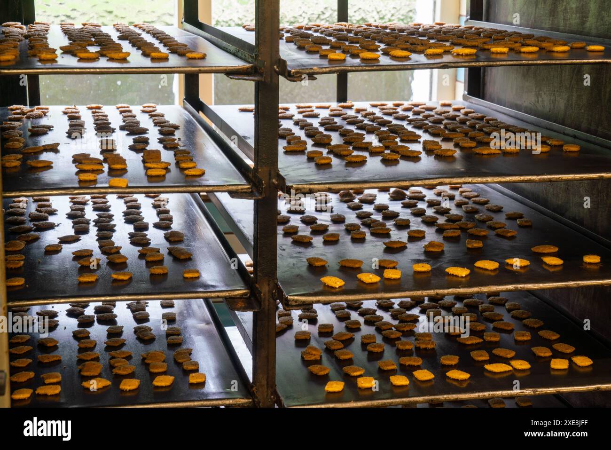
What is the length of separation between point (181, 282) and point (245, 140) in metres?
0.76

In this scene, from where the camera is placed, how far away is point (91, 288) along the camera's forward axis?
2695mm

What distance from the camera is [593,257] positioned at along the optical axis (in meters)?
2.99

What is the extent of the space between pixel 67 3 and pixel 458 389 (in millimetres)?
3935

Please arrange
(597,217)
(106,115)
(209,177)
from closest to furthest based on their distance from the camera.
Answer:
(209,177)
(597,217)
(106,115)

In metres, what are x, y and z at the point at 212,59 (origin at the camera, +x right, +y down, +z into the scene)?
(-0.33, -0.59, 2.79)

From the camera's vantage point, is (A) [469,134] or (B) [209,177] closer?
(B) [209,177]

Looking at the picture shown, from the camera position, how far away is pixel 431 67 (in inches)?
103

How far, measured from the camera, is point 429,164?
2.91 m

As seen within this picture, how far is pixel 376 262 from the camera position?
3.00 meters

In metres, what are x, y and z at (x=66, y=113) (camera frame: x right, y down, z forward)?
(-1.21, -0.56, 3.98)

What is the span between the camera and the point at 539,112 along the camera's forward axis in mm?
3758

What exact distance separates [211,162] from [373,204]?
1.09m

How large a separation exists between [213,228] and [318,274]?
0.76 m

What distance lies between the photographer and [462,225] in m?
3.43

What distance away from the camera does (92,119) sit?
3869 millimetres

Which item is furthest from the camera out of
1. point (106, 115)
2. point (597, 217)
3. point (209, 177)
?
point (106, 115)

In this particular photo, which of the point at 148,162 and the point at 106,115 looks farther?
the point at 106,115

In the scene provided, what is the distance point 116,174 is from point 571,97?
6.63ft

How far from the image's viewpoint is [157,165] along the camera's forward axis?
2.81 metres

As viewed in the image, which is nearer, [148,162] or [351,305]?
[148,162]

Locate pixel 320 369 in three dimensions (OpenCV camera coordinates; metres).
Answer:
(0.05, 0.54, 2.92)

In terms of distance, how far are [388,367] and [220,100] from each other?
3.54 metres
